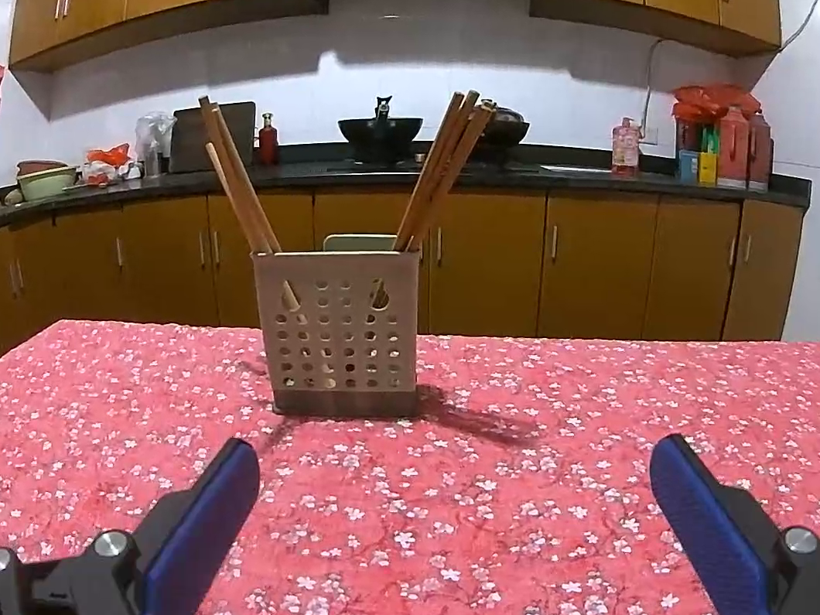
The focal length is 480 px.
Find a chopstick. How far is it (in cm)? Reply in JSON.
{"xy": [456, 118], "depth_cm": 30.2}
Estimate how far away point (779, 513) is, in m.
0.268
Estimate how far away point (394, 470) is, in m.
0.333
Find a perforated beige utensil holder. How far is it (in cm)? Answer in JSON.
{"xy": [339, 356], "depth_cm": 38.3}
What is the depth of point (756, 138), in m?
1.703
